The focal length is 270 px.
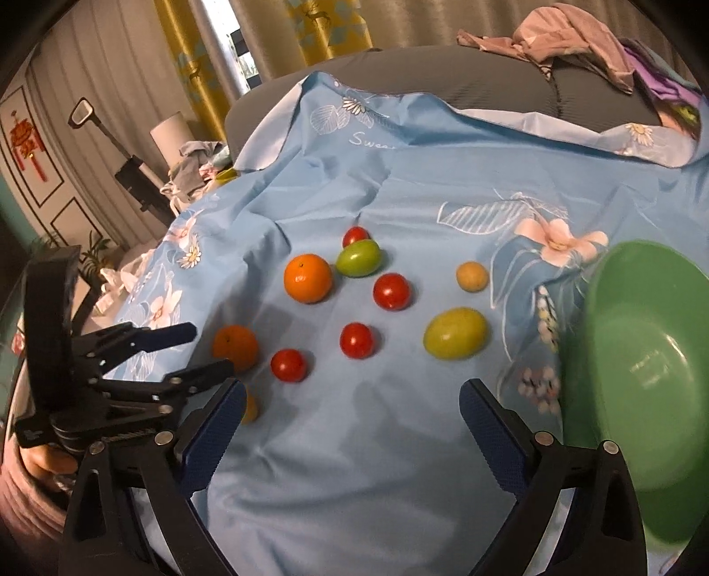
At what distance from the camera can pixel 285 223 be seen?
30.9 centimetres

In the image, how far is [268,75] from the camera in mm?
665

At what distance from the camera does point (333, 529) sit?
0.111 metres

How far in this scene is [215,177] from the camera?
24.26 inches

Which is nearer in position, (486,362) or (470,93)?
(486,362)

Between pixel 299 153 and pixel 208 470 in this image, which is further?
pixel 299 153

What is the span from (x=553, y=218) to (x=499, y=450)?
263mm

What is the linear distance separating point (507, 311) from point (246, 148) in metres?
0.623

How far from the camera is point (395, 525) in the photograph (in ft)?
0.350

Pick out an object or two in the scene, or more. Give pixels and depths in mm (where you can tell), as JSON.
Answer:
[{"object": "vacuum", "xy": [129, 168]}, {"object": "yellow-green tomato", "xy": [455, 332], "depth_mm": 169}, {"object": "green bowl", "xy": [642, 377]}, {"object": "grey sofa", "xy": [465, 71]}]

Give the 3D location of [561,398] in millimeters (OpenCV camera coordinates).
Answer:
(117, 53, 114)

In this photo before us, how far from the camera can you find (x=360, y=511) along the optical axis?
11.9 centimetres

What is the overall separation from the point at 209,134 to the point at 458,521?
55.31 inches

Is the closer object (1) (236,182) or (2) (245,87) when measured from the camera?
(1) (236,182)

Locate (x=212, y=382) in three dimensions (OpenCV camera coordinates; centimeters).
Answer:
(-9.4, 5.2, 15.9)

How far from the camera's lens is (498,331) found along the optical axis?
18.8 centimetres

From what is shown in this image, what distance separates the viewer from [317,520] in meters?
0.117

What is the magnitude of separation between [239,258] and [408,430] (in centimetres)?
23.9
